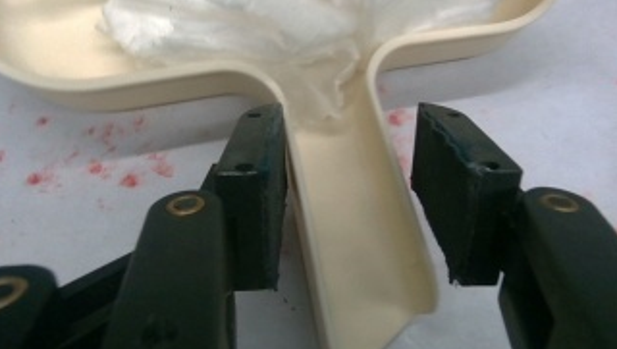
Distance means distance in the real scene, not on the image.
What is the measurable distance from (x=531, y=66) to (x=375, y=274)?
0.094 metres

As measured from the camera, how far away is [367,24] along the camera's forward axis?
4.02 inches

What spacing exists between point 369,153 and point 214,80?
1.65 inches

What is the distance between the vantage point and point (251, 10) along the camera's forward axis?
0.099 metres

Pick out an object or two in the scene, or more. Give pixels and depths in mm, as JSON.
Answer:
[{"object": "cream plastic dustpan", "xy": [357, 253], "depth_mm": 99}]

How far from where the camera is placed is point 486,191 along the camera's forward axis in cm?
6.8

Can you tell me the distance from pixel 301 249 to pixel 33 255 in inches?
2.75

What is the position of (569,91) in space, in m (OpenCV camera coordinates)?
(0.088, -0.028, 0.136)

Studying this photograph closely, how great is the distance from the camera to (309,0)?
9.9cm

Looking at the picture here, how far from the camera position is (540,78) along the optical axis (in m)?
0.136

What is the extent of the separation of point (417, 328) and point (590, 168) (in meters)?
0.076

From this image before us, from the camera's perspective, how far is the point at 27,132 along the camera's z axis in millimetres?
118

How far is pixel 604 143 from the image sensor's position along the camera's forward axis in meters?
0.131

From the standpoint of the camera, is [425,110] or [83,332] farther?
[425,110]

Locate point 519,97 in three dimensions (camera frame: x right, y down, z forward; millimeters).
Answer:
(70, -25, 134)

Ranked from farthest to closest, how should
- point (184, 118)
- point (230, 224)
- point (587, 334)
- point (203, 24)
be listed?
point (184, 118)
point (203, 24)
point (230, 224)
point (587, 334)

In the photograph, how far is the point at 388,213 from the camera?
0.101m
